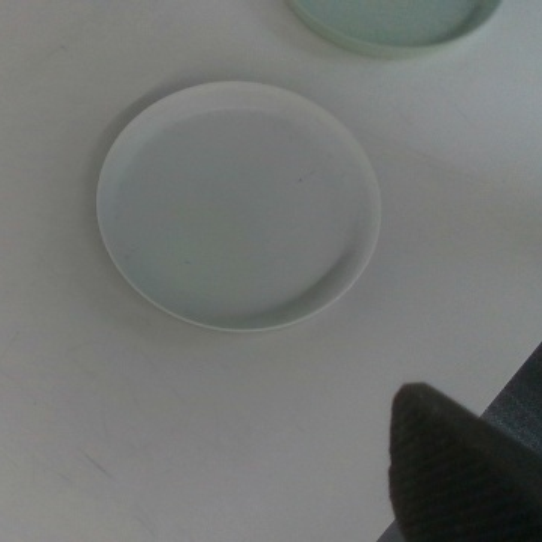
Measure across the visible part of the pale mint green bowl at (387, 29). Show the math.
Physical size ≈ 13.3 cm
Edges: (310, 28), (478, 28)
Size in the image = 478 − 310 = 168 px
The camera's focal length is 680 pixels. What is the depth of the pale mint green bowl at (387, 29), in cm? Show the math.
Depth = focal length × physical size / size in the image = 680 × 13.3 / 168 = 53.8 cm
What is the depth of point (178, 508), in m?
0.394
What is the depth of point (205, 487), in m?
0.399
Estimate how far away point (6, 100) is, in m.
0.517
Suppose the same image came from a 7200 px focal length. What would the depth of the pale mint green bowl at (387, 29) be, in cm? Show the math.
Depth = focal length × physical size / size in the image = 7200 × 13.3 / 168 = 570.0 cm
